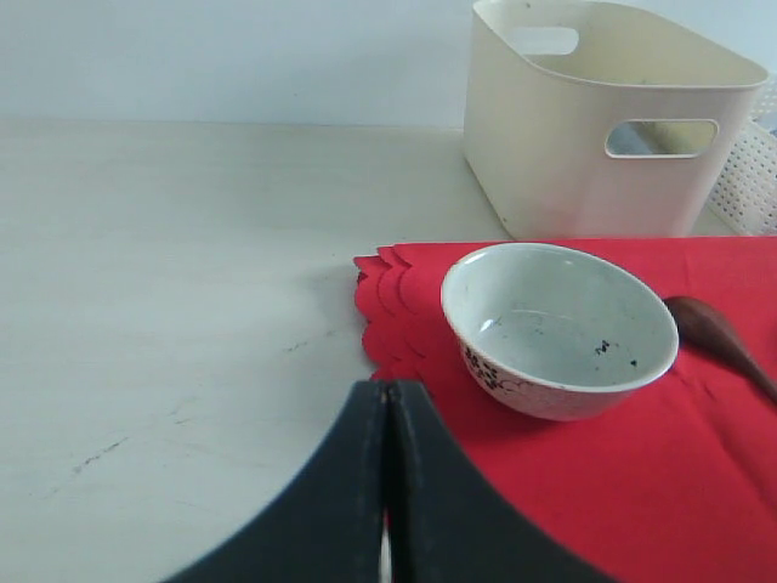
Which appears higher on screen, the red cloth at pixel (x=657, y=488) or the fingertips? the fingertips
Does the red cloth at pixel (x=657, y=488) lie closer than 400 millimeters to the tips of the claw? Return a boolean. true
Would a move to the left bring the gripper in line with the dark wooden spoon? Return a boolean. false
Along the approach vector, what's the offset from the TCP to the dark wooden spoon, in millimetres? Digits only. 224
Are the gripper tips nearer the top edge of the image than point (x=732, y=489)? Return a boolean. true
